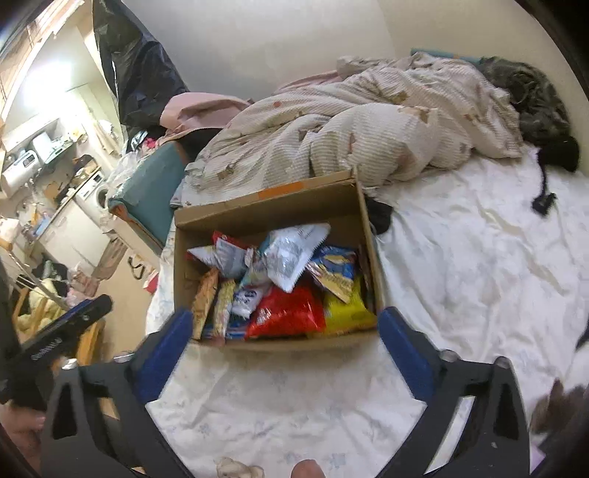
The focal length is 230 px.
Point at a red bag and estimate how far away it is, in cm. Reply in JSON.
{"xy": [285, 313], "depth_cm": 26.7}
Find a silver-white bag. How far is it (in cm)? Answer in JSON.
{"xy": [290, 253], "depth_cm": 27.0}
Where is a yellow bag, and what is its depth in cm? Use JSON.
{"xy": [344, 307], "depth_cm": 25.3}
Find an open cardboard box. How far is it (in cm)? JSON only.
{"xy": [182, 265], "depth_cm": 33.0}
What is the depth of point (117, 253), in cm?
195.7
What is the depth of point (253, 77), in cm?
125.9
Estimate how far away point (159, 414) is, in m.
0.276
